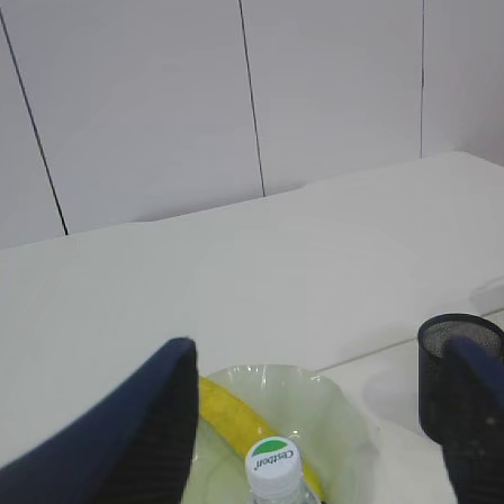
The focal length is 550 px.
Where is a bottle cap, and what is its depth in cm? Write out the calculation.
Position in the image: (275, 473)
Edge pixels: (246, 473), (300, 463)
Apparent size = √((300 - 246)² + (473 - 463)²) = 55 px
Physical size ≈ 3.1 cm
Distance = focal length · physical size / apparent size = 550 · 3.1 / 55 = 31.0 cm
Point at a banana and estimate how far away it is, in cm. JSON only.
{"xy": [232, 417], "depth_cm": 53.5}
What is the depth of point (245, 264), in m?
0.896
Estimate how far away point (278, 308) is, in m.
0.776
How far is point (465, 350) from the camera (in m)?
0.109
